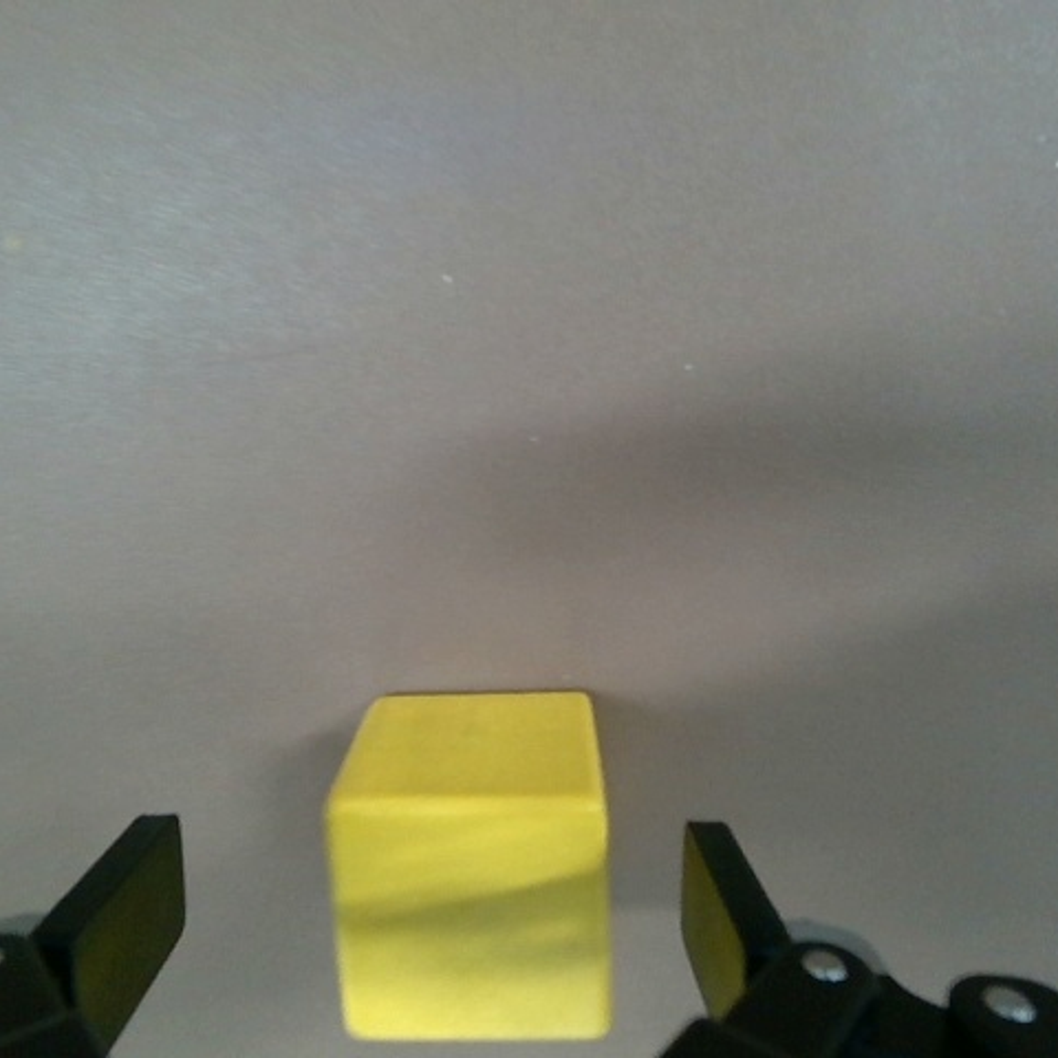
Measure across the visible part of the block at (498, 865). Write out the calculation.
Actual span ≈ 4.9 cm
Opposite edges: (330, 869), (608, 864)
Apparent span = sqrt((608 - 330)^2 + (869 - 864)^2) = 278 px
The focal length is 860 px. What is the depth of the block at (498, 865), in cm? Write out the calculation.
Distance = focal length * actual span / apparent span = 860 * 4.9 / 278 = 15.2 cm
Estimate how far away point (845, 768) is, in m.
0.193
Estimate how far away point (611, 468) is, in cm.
18.1
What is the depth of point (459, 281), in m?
0.174
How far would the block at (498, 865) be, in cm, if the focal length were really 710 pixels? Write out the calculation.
Distance = focal length * actual span / apparent span = 710 * 4.9 / 278 = 12.5 cm
